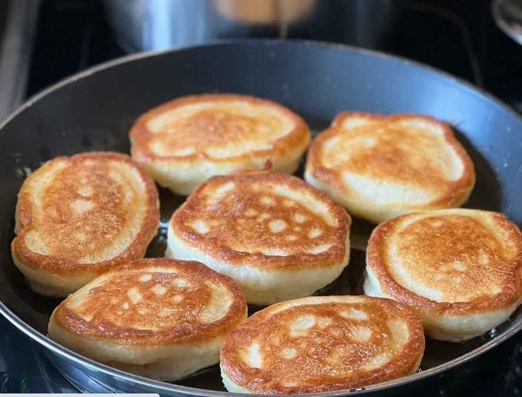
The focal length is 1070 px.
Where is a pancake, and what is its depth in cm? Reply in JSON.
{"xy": [323, 345], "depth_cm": 47.4}
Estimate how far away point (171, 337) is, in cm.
47.5
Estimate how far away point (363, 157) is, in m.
0.616
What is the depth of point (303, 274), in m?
0.529
